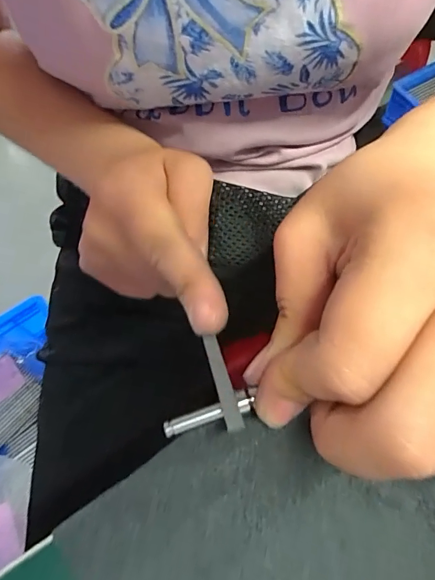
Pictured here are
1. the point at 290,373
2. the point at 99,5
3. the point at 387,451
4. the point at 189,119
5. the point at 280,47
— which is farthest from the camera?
the point at 189,119

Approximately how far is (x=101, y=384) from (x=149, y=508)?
0.848 feet

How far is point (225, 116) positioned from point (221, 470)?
8.10 inches

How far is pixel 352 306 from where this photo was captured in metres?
0.10

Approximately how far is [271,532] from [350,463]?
40 millimetres

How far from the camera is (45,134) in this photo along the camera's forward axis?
26.7 centimetres

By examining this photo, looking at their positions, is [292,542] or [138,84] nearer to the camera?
[292,542]

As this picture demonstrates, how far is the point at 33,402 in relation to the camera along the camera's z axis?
75.3 cm

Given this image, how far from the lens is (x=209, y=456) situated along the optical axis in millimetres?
133

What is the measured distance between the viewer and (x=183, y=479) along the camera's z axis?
131mm

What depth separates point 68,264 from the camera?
40.6cm

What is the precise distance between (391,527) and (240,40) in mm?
204

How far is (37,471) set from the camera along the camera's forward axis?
1.286 feet

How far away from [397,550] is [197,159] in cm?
16.6

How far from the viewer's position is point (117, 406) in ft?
1.22

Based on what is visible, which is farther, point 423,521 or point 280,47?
point 280,47

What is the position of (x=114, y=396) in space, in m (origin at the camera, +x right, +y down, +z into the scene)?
(-0.087, 0.086, 0.373)

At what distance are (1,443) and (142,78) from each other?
70.8 centimetres

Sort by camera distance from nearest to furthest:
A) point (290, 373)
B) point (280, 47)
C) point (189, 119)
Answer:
point (290, 373)
point (280, 47)
point (189, 119)

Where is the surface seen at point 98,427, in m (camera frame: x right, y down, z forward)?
(-0.097, 0.109, 0.365)

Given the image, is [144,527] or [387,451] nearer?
[387,451]

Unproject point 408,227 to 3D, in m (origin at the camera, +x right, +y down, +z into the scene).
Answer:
(0.046, -0.016, 0.096)

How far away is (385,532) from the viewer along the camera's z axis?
0.12 m
